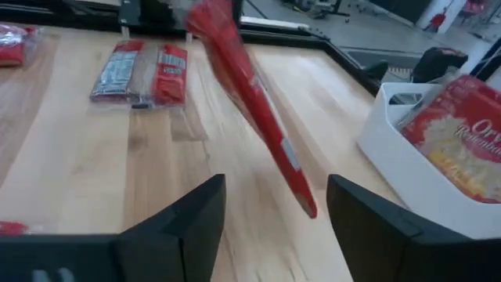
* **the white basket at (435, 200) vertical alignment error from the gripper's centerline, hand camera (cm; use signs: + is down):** 7.9
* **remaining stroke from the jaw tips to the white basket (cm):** 10.8
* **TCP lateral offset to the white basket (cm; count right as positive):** 16.1
